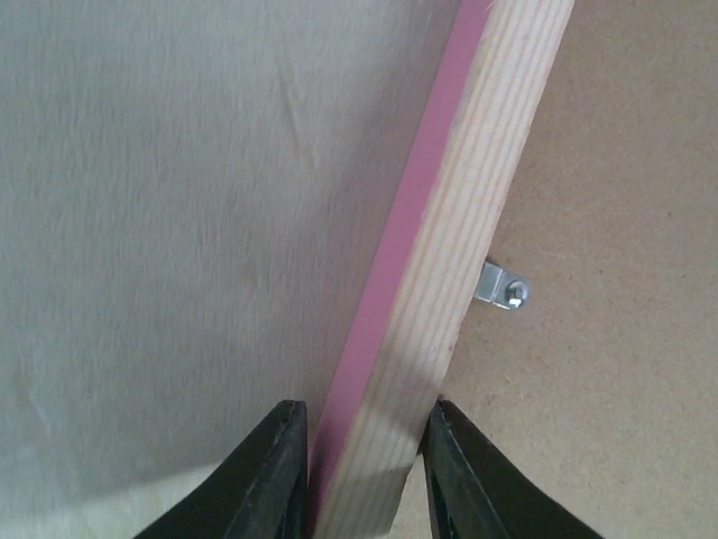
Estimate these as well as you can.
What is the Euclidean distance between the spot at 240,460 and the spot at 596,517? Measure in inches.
4.2 in
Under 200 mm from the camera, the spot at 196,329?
Yes
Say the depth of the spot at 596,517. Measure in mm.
119 mm
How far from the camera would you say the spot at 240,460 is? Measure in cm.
6.6 cm
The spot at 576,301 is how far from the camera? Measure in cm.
10.9 cm
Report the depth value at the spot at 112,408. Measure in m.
0.089 m
